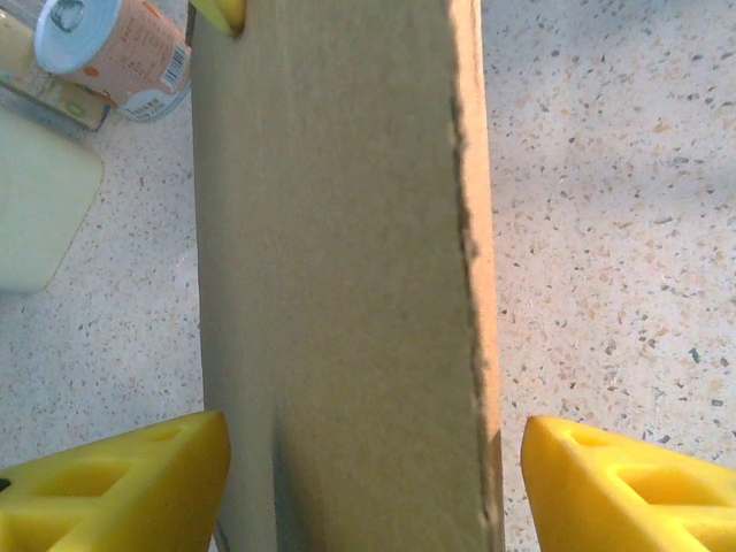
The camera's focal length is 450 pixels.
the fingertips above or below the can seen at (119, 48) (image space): below
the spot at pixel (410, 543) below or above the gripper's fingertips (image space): below
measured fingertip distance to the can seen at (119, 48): 11.2 in
